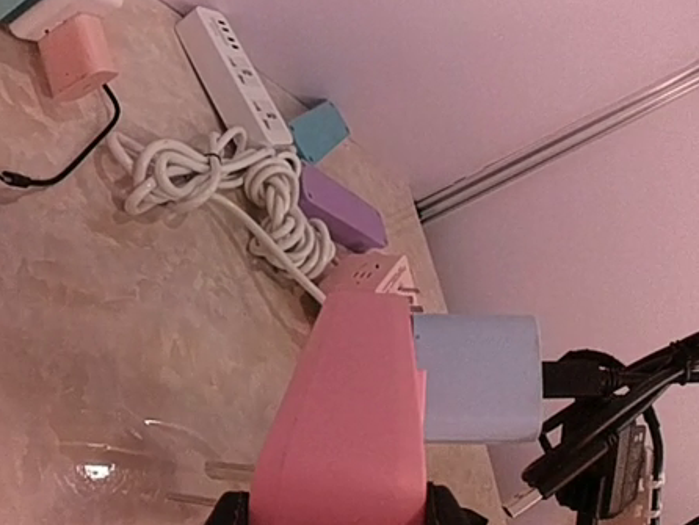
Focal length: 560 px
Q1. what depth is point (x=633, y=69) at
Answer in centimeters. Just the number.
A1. 72.8

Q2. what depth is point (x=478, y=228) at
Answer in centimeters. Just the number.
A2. 91.4

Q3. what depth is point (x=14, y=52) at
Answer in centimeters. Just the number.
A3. 29.5

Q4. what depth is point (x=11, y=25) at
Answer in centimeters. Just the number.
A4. 26.8

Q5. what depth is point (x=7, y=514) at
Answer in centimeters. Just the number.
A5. 19.5

